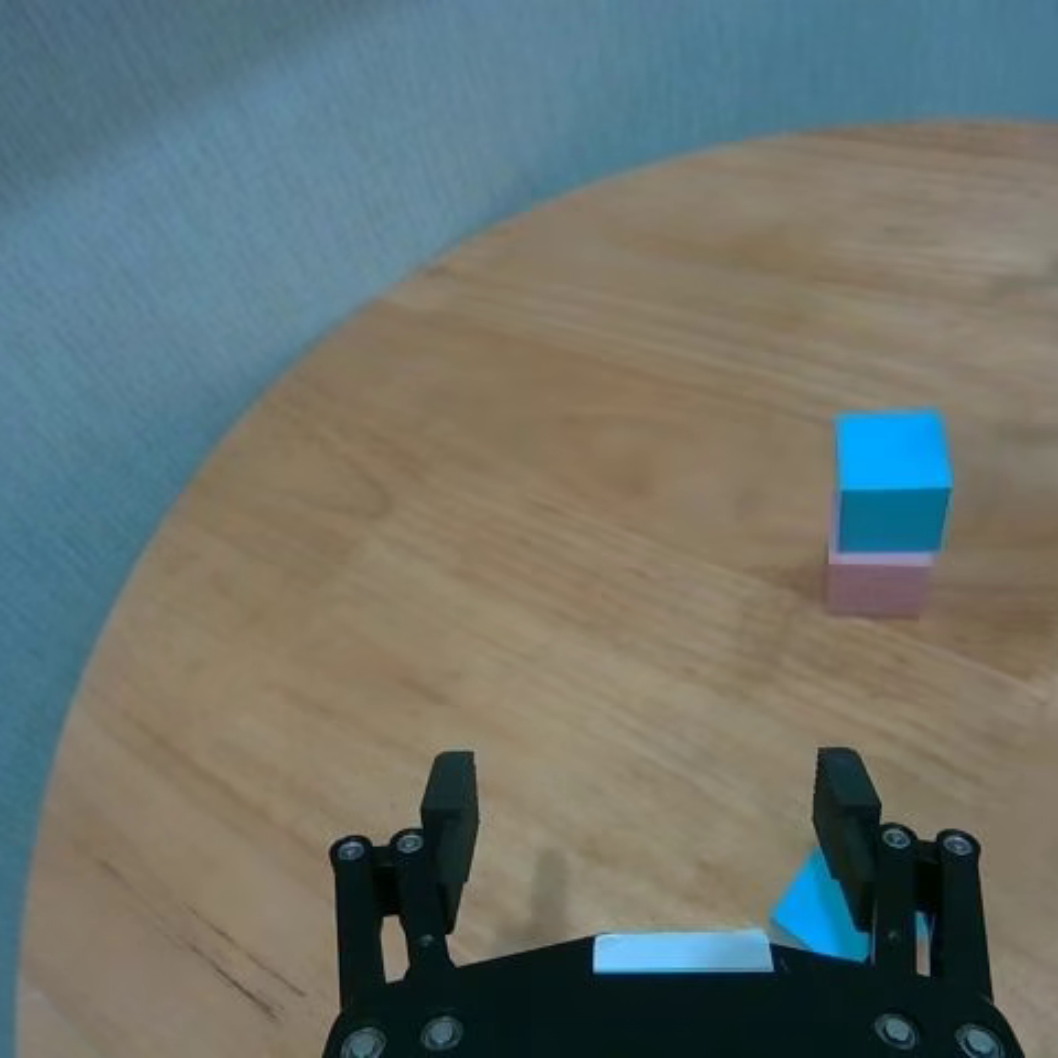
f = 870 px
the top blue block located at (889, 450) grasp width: 0.030 m
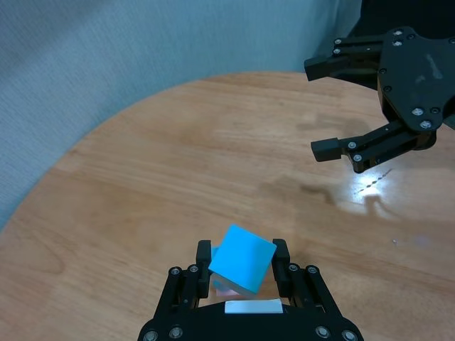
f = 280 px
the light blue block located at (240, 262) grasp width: 0.028 m
